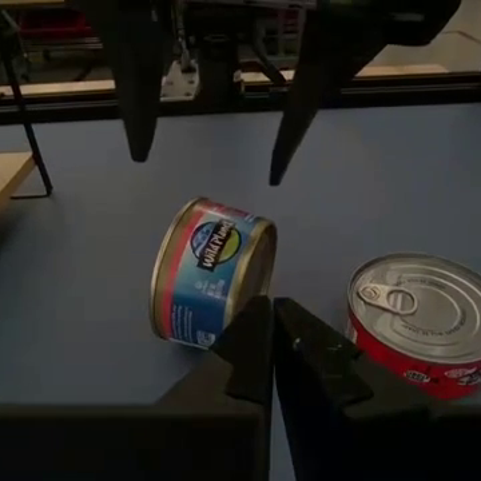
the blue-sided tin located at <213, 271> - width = 6 centimeters
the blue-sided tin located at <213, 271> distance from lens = 21 centimeters
